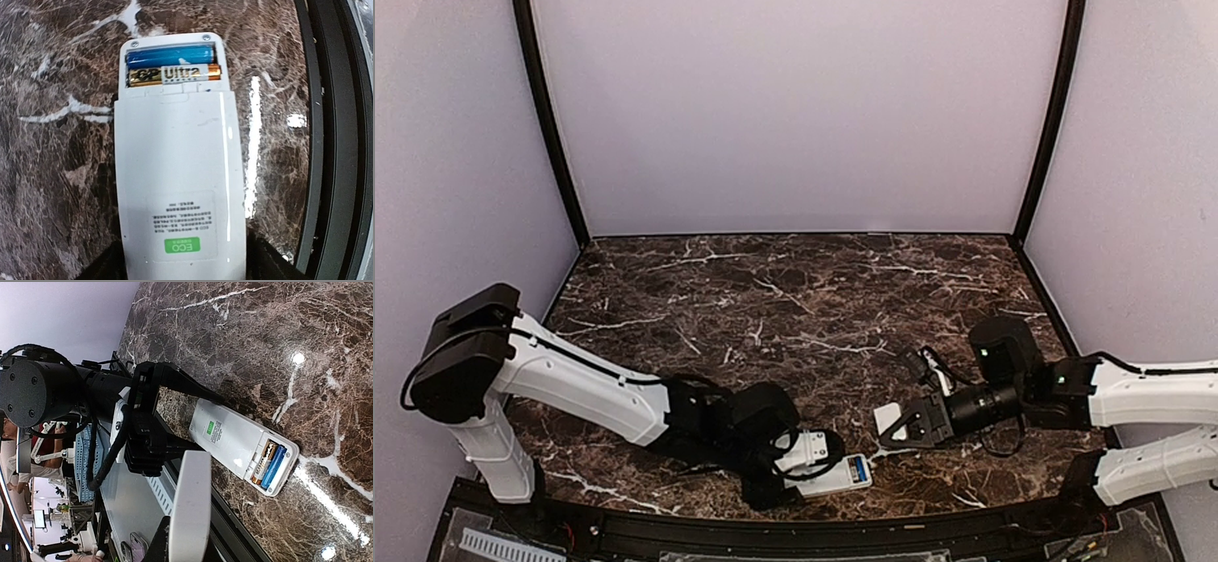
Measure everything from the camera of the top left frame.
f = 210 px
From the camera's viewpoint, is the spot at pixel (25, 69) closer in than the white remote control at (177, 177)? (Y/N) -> N.
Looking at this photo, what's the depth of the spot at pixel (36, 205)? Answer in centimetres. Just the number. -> 10.0
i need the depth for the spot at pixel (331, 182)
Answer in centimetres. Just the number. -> 9.9
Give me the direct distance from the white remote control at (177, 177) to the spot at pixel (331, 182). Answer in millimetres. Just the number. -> 90
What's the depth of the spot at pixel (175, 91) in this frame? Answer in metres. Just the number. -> 0.090
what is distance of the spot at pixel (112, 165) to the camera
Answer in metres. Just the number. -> 0.102
